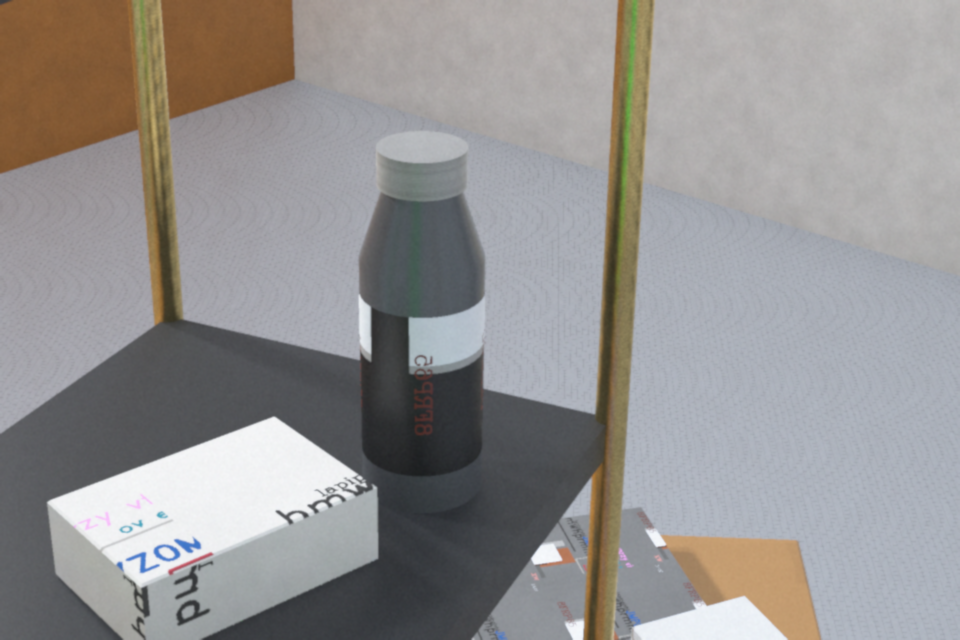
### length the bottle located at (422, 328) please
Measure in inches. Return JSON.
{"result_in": 5.2}

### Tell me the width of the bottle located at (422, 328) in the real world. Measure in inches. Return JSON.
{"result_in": 1.6}

